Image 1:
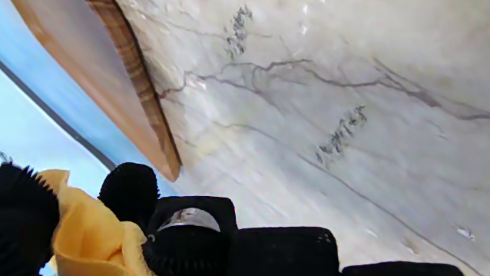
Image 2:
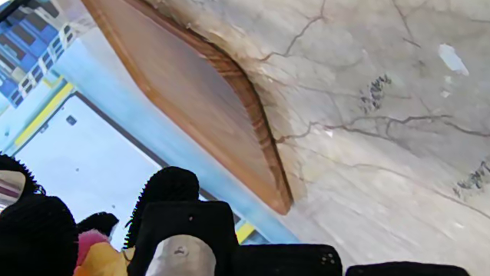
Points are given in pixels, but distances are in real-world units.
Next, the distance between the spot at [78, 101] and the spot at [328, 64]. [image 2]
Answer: approx 29.5 inches
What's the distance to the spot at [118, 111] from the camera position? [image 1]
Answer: Its depth is about 16.4 inches.
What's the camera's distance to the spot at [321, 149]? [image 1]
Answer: About 6.7 inches.
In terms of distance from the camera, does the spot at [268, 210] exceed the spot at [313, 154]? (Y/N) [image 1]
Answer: Y
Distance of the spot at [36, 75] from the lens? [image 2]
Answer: Depth: 35.0 inches.
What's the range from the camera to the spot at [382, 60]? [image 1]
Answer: Maybe 4.6 inches.
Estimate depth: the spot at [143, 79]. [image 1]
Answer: I'd say 11.1 inches.
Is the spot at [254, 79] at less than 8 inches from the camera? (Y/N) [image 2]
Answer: N
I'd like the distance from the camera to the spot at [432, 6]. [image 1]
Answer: Close to 3.8 inches.
